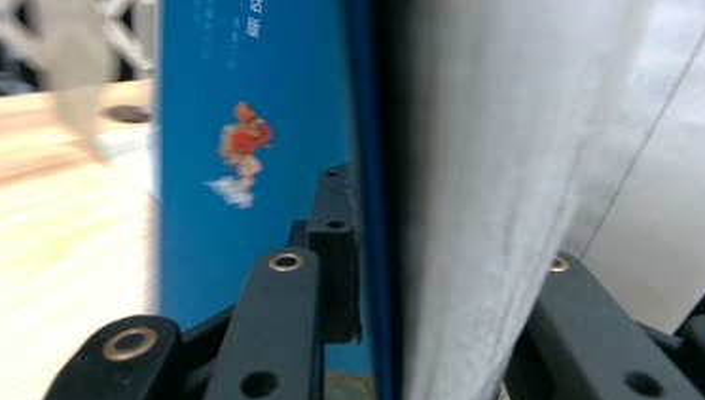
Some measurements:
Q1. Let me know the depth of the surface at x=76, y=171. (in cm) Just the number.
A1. 33.8

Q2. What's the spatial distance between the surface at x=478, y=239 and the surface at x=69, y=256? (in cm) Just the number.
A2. 28.0

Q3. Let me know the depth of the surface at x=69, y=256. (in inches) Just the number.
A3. 10.3

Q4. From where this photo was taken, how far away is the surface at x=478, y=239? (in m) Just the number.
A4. 0.062

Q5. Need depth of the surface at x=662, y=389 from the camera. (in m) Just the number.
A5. 0.048

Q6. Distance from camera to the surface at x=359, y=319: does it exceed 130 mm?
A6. No.

